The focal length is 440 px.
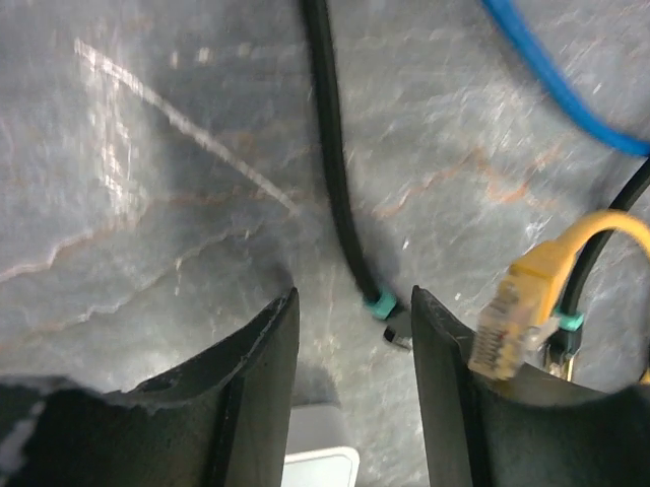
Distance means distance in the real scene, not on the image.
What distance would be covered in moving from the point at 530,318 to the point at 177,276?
0.103 m

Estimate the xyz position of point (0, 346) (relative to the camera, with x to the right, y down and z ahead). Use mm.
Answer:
(-96, 31, 137)

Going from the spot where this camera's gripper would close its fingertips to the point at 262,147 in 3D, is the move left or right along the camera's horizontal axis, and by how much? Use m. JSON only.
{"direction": "left", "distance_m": 0.028}

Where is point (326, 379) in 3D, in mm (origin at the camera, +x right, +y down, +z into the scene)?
(1, 54, 175)

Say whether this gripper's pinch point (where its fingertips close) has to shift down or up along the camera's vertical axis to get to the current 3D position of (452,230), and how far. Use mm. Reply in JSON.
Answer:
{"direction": "up", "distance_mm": 24}

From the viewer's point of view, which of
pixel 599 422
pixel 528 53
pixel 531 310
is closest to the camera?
pixel 599 422

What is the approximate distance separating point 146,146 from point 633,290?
213 mm

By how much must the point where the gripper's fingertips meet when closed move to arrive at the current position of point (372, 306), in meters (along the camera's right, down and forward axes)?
(0.007, 0.004, 0.011)

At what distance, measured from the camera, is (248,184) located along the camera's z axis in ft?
0.429

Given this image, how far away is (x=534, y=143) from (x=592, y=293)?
0.288ft

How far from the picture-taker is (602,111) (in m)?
0.146

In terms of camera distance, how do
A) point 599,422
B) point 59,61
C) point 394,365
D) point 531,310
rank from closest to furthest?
point 599,422, point 531,310, point 59,61, point 394,365

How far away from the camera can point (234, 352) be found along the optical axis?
3.61 inches

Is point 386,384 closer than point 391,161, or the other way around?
point 391,161

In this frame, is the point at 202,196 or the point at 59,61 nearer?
the point at 59,61

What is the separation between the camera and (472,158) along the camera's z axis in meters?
0.143

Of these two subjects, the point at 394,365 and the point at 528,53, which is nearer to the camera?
the point at 528,53

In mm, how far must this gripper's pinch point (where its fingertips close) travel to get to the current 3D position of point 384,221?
28

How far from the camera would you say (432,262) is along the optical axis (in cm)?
16.0

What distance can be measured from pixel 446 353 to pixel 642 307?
0.578ft

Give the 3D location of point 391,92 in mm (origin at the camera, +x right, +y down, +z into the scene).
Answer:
(20, -44, 127)

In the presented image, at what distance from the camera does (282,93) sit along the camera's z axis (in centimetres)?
12.1

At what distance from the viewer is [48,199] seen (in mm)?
121

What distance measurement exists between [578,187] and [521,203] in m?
0.025

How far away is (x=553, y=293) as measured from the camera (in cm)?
8.4

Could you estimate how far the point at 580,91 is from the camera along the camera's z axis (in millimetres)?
141

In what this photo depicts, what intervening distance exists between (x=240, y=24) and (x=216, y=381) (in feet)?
0.281
